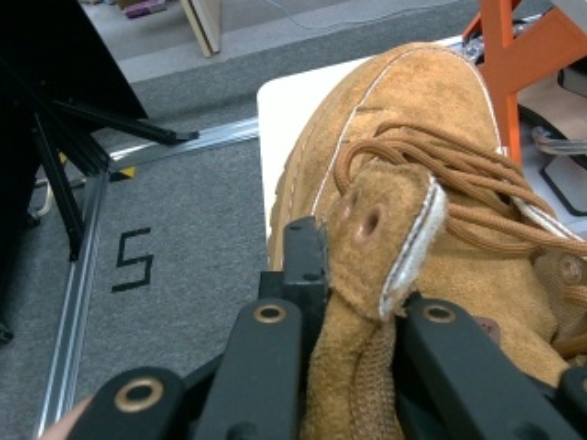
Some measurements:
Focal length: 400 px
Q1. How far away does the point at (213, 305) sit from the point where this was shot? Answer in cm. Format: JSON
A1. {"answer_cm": 104.4}

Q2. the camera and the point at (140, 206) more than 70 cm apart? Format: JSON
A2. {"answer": true}

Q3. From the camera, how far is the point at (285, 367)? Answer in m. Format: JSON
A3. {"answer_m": 0.059}

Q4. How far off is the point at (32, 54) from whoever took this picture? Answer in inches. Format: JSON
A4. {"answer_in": 42.7}

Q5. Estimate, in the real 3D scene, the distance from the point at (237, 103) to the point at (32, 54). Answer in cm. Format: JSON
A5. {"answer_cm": 64.0}

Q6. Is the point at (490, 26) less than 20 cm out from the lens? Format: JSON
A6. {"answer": false}

